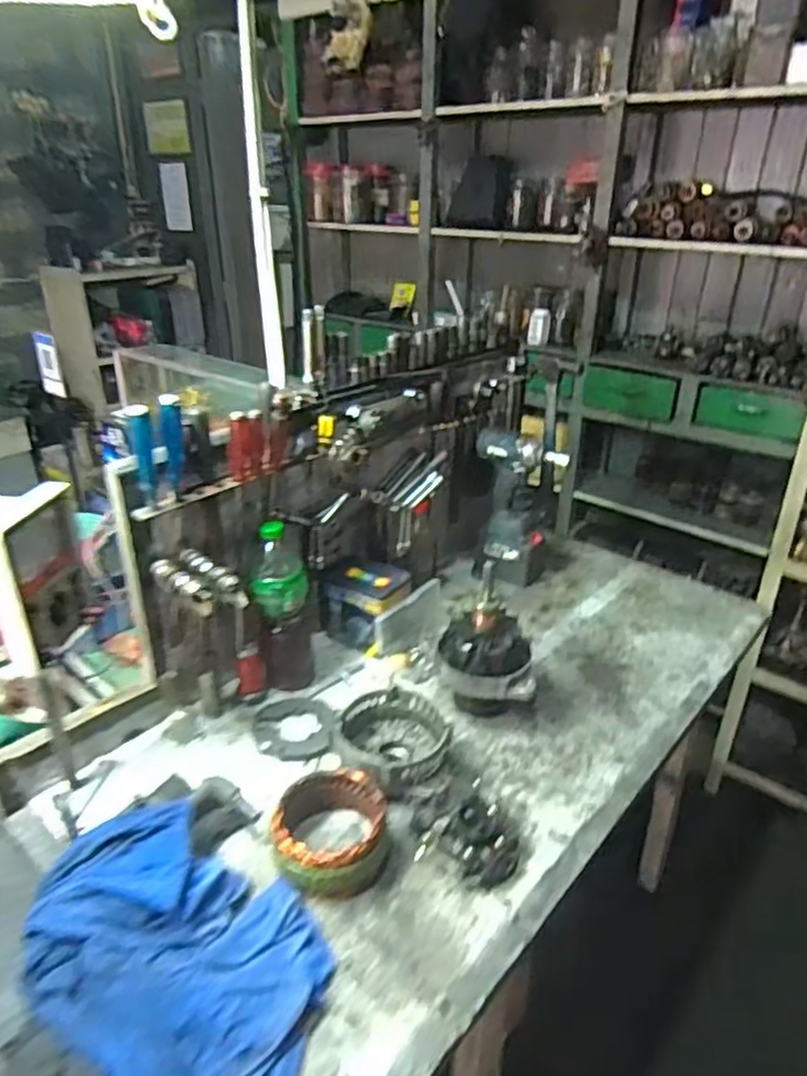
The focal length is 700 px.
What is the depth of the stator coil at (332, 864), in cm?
81.8
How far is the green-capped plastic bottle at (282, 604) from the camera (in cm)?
105.9
